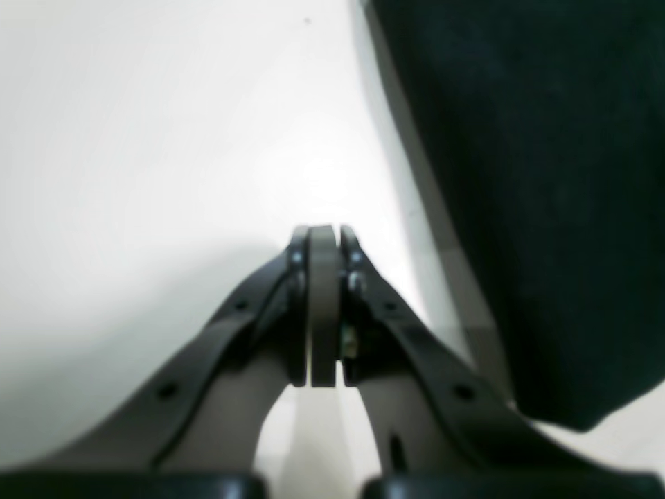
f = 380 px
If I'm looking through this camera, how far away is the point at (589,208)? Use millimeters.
163mm.
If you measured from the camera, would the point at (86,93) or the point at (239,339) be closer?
The point at (239,339).
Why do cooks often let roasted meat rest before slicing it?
Resting helps the meat keep more of its juices when it is cut.
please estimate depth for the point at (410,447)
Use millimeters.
71mm.
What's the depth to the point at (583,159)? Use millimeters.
165mm.
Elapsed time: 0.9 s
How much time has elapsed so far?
0.9 seconds
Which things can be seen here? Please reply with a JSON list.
["black gripper fingers", "dark cloth-like item", "white surface"]
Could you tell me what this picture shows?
A close view from a gripper shows its black fingers over a plain white surface, with a dark, soft-looking item on the right.
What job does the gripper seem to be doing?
It seems to be handling or moving toward a dark piece of fabric.
